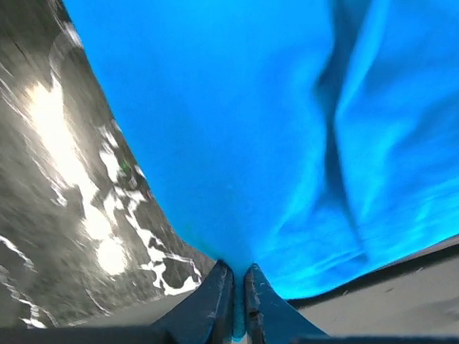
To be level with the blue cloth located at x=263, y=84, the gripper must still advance 9.8 cm.
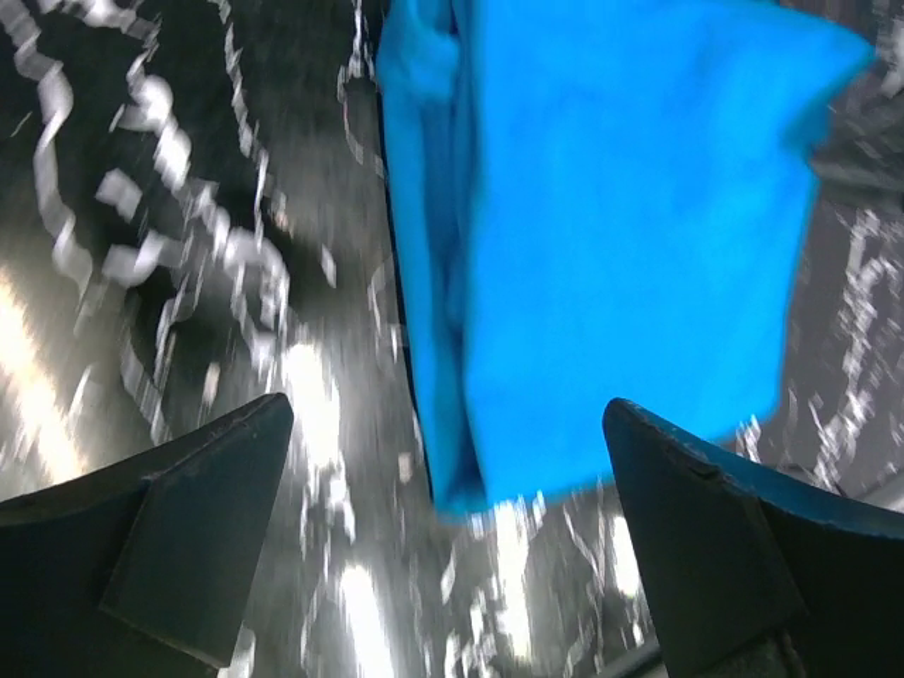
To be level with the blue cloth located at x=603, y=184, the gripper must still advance 9.8 cm.
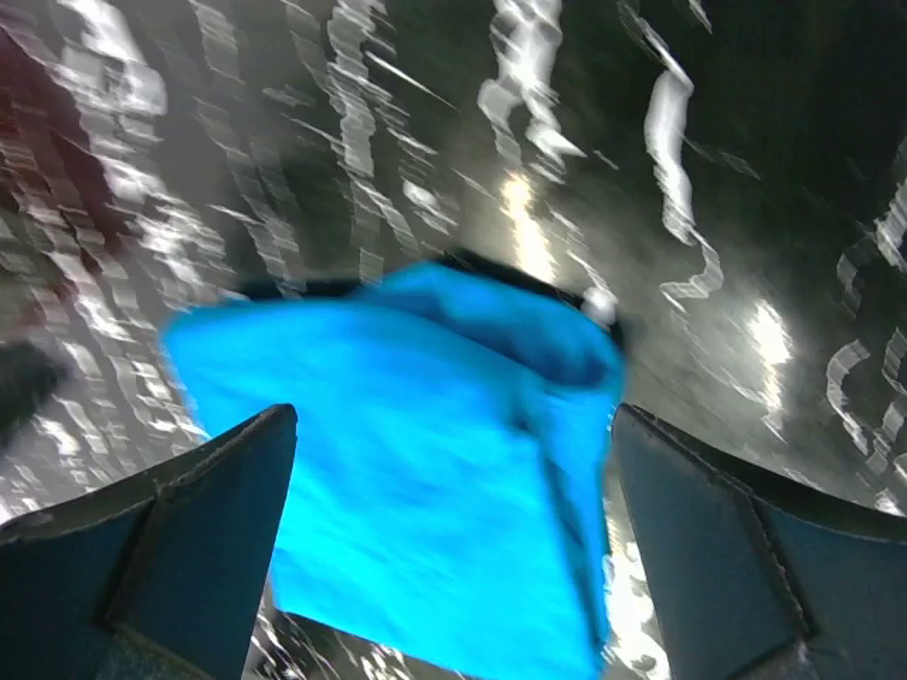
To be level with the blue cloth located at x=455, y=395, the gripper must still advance 3.1 cm.
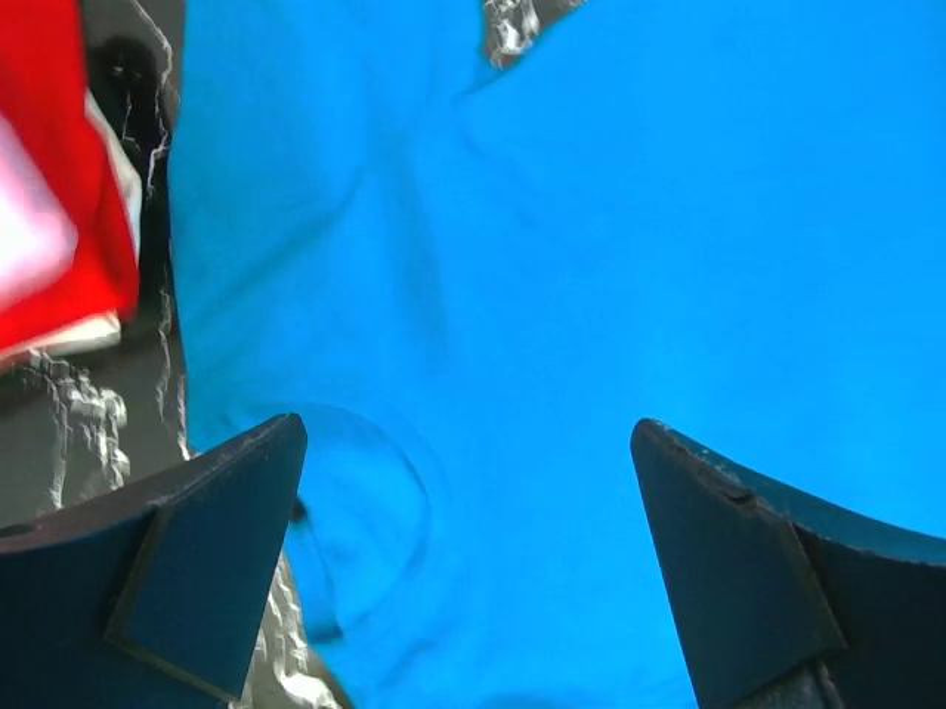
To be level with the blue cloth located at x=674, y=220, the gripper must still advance 21.7 cm.
